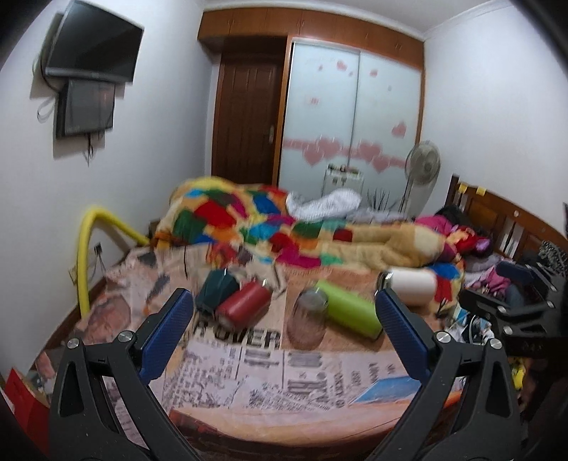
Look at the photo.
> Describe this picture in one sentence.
A gripper's two dark fingers reach over a bed with a printed sheet, where several colourful cylindrical objects lie in front of a bright patchwork-patterned blanket.
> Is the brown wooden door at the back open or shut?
It looks shut.
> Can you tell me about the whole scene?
This is a bedroom with pale walls, seen from just above a bed covered in a sheet printed with words and pictures. Several cylindrical objects in different colours lie on the bed, with a crumpled multicoloured blanket behind them. Further back are a brown door, a fan and tall pale panels decorated with hearts, and a screen is mounted on the left wall.
> How far back from the lens is the point at <235, 79>, in millimeters?
Approximately 2308 mm.
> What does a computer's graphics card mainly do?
It produces the images that are shown on the screen.
> Give the depth of the newspaper-print bedsheet at <269, 386> relative to the camera. Give it in millimeters.
Approximately 271 mm.
> Compute the depth of the white bottle at <411, 283> in camera coordinates. Give it in millimeters.
Approximately 406 mm.
